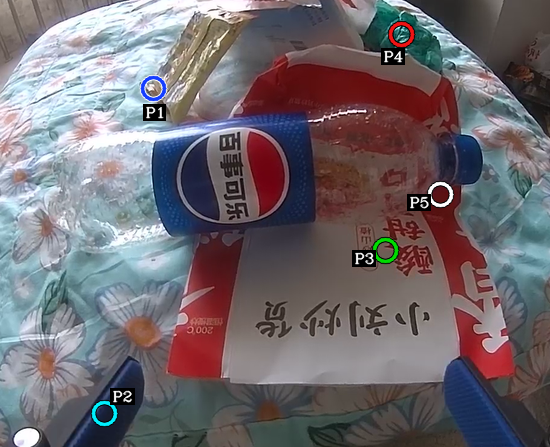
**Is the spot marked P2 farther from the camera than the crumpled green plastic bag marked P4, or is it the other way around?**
crumpled green plastic bag marked P4

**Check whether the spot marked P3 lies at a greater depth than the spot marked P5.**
no

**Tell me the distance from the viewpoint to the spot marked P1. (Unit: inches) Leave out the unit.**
12.9

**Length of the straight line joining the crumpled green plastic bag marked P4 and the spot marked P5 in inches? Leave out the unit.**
6.4

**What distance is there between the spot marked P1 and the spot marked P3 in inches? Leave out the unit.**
10.6

